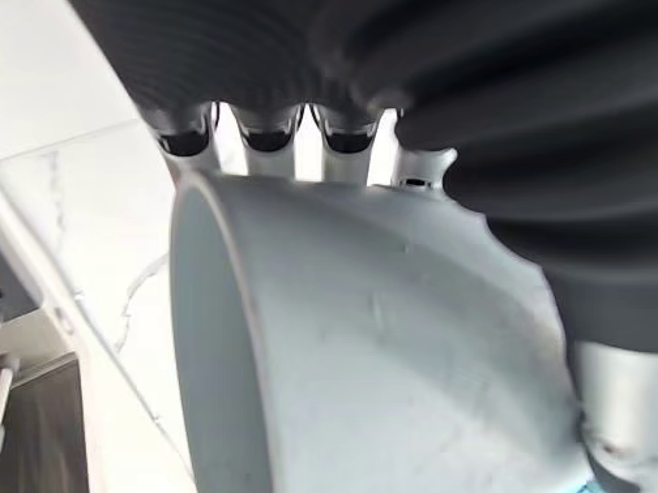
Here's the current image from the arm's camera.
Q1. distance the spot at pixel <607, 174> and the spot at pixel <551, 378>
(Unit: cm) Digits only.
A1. 4.9

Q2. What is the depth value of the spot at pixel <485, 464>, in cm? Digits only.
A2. 7.2

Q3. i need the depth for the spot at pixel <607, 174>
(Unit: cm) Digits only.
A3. 4.9

